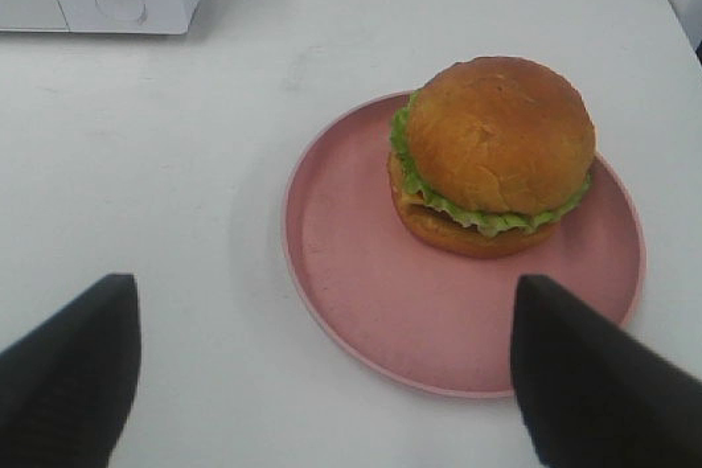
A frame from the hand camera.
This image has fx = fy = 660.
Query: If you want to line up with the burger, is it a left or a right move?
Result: right
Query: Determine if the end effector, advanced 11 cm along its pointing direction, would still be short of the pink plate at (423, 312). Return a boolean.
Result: true
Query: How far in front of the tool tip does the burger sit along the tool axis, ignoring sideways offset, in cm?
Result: 21.4
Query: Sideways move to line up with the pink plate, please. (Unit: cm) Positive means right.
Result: +5.8
